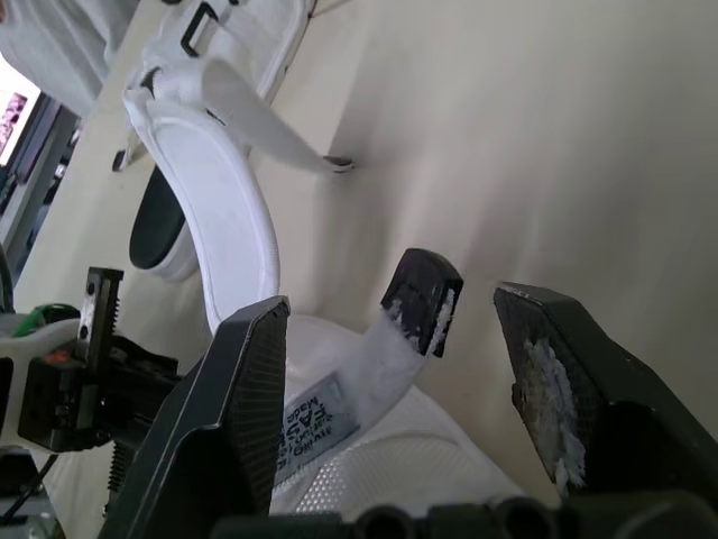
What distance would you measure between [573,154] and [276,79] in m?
0.219

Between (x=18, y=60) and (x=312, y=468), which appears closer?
(x=312, y=468)

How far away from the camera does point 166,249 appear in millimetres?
282

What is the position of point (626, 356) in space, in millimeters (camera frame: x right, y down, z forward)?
(40, 13, 66)

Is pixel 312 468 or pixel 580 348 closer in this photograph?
pixel 580 348

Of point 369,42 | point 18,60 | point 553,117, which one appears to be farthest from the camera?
point 18,60

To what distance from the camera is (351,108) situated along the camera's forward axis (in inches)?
9.26

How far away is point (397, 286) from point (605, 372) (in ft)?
0.168

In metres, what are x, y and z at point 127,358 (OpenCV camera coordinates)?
(-0.118, 0.044, 0.219)

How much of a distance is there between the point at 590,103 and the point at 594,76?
1.1 centimetres

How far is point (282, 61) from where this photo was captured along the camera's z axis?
0.296m

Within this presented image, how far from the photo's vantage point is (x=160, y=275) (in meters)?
0.292

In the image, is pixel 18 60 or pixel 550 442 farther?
pixel 18 60

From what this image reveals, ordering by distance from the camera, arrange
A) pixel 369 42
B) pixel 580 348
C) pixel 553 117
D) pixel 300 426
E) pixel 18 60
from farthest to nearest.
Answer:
pixel 18 60 > pixel 369 42 > pixel 553 117 > pixel 300 426 > pixel 580 348

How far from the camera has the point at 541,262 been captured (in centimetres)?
13.8

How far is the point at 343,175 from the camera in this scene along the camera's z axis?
0.719 ft

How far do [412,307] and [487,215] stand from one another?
75 mm

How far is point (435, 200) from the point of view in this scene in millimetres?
176

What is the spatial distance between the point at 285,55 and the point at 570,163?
22.4cm

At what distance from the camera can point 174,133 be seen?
134 millimetres

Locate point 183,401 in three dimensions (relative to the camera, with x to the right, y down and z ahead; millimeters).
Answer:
(-26, 19, 65)

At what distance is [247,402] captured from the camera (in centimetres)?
6.9

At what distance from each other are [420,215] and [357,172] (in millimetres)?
50
